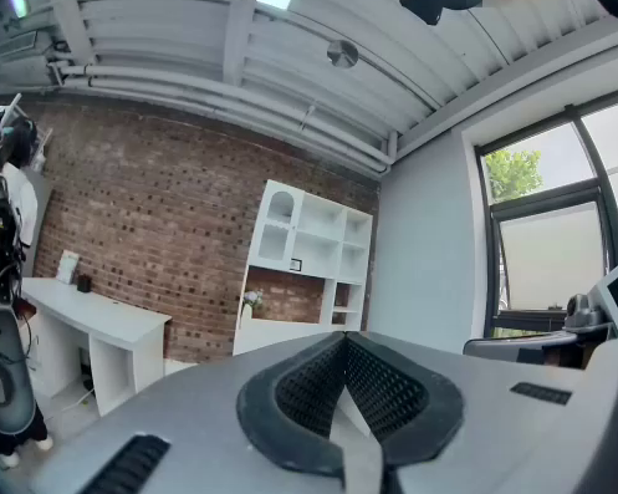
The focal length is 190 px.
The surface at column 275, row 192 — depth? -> The z-distance from the camera to the surface at column 275, row 192 is 1.36 metres.
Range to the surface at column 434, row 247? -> The surface at column 434, row 247 is at a depth of 1.27 metres.
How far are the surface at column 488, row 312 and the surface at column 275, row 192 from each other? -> Going straight from the surface at column 488, row 312 to the surface at column 275, row 192 covers 1.78 metres.
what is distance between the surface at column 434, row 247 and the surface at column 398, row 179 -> The real-world distance between the surface at column 434, row 247 and the surface at column 398, row 179 is approximately 0.92 metres.
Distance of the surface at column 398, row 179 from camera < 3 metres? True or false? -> True
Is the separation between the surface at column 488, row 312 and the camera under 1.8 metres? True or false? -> True
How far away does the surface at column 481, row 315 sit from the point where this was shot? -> From the lens, the surface at column 481, row 315 is about 0.91 metres away.
